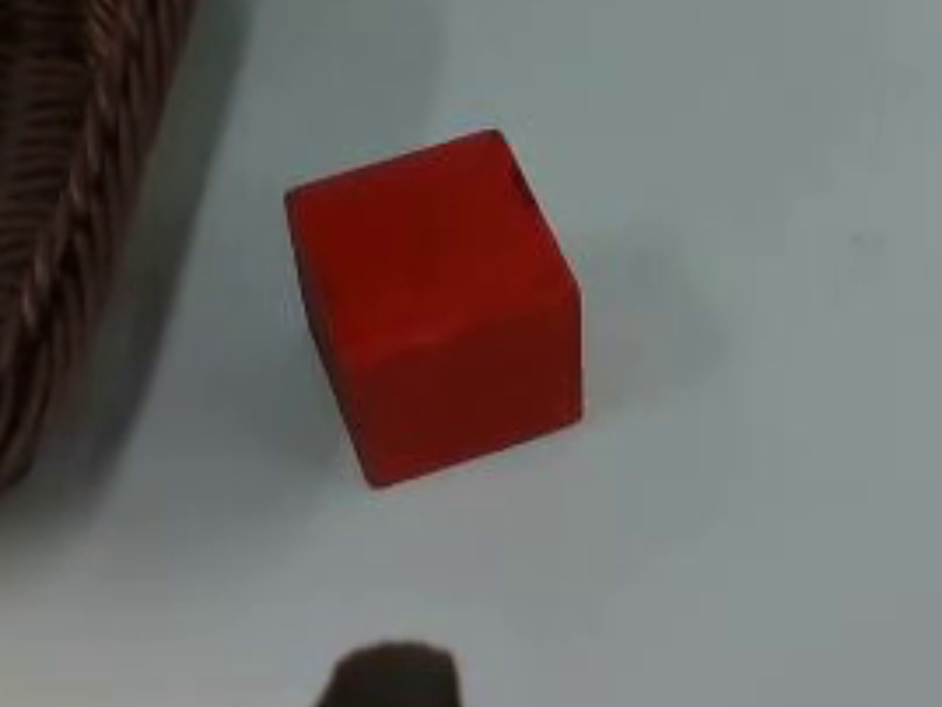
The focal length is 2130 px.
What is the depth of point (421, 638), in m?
0.434
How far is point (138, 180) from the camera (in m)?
0.446
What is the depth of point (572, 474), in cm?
45.8
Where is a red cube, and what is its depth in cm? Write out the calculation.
Position in the image: (439, 306)
Endpoints: (397, 158), (492, 454)
Apparent span = √((492 − 397)² + (454 − 158)²) = 311 px
Actual span ≈ 6.7 cm
Distance from the camera = focal length × actual span ÷ apparent span = 2130 × 6.7 ÷ 311 = 45.9 cm
